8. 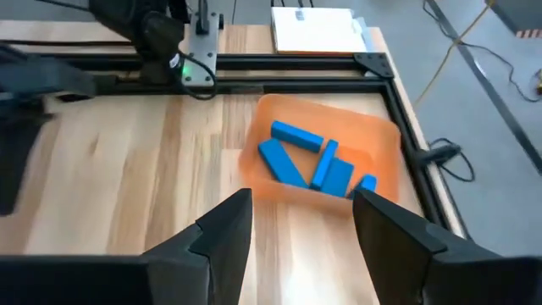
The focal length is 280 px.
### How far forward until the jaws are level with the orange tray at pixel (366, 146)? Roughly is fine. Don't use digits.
Twenty-nine centimetres.

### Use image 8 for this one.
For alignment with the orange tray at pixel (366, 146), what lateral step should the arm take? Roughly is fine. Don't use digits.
Twelve centimetres right.

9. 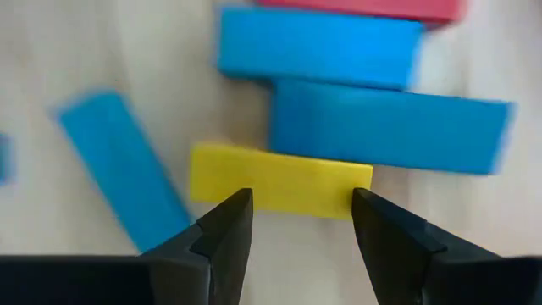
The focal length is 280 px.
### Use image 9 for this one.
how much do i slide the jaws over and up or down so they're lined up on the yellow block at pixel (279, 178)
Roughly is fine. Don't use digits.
One centimetre left, then one centimetre up.

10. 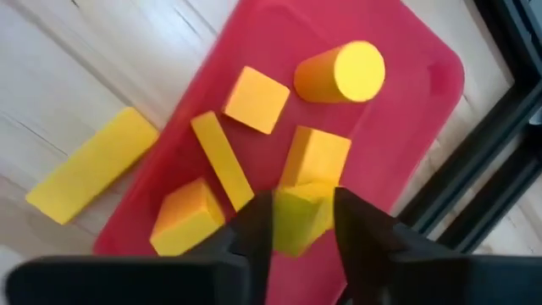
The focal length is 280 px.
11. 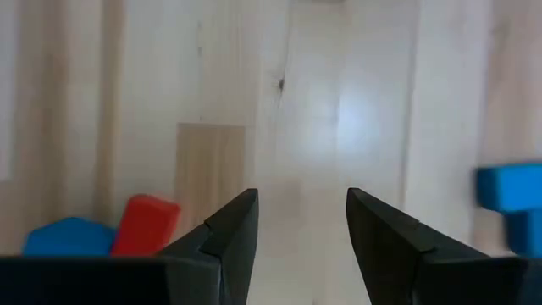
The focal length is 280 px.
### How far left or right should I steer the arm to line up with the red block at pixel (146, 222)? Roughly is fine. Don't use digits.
Seven centimetres left.

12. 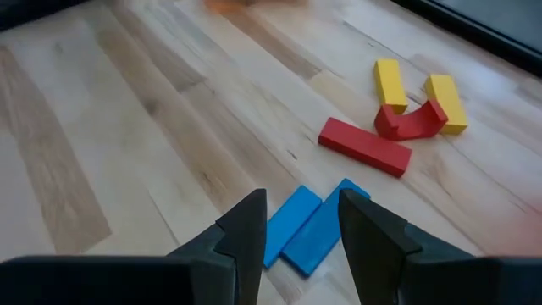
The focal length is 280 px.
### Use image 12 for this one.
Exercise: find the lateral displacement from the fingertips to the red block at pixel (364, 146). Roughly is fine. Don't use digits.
Eight centimetres right.

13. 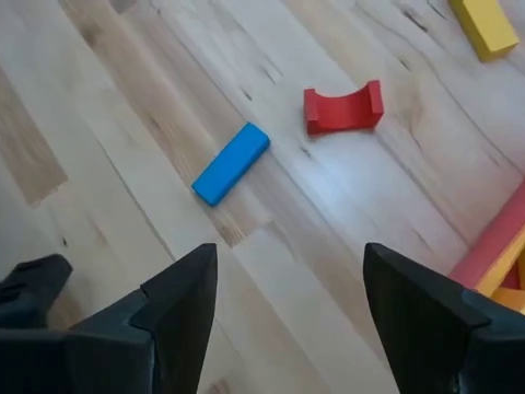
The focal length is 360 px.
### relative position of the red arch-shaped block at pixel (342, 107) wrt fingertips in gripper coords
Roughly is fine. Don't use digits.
Six centimetres right, then two centimetres up, then twenty-one centimetres forward.

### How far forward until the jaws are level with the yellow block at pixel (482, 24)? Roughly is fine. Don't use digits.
Twenty-three centimetres.

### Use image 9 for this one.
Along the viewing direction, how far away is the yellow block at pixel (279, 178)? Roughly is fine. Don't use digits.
Eleven centimetres.

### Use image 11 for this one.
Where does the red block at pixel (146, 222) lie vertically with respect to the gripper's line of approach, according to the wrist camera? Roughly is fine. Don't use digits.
Two centimetres down.

